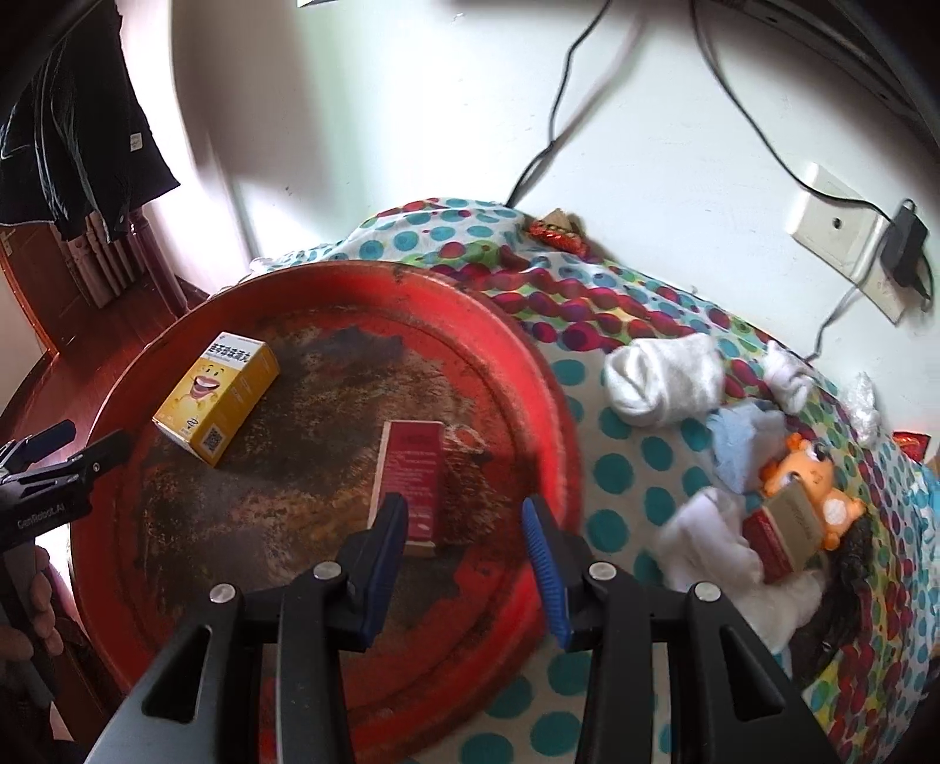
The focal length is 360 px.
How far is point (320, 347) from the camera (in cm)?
25.3
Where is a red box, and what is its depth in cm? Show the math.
Location: (412, 475)
Opposite edges: (373, 483), (441, 490)
Span in pixels = sqrt((441 - 373)**2 + (490 - 483)**2) = 68 px
Real span ~ 3.1 cm
Distance = focal length * real span / span in pixels = 360 * 3.1 / 68 = 16.4 cm
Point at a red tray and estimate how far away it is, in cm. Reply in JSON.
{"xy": [546, 375], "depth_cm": 18.7}
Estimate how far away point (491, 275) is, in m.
0.311
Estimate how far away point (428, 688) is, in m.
0.124
